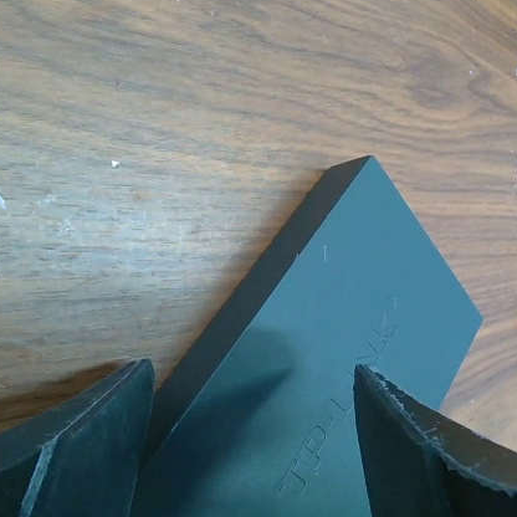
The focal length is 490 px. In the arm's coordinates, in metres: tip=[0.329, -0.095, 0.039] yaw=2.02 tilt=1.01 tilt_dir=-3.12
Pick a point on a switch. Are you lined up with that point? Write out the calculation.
Switch: pixel (333, 364)
Spot straight below the gripper: (245, 371)
Gap right in the picture ≈ 0.036 m
Gap up in the picture ≈ 0.001 m
Picture right, in the arm's axes = (cos(yaw), sin(yaw)) = (cos(2.02), sin(2.02)) = (-0.434, 0.901)
Picture up, in the arm's axes = (-sin(yaw), cos(yaw)) = (-0.901, -0.434)
Move = gap right × picture right + gap up × picture up = 0.036 × (-0.434, 0.901) + 0.001 × (-0.901, -0.434) = (-0.017, 0.032) m
Goal = tip + move = (0.329, -0.095) + (-0.017, 0.032) = (0.312, -0.063) m
Length of the move = √((-0.017)² + 0.032²) = 0.036 m
Lined up (within 0.02 m)? 0.036 ≥ 0.02, so no
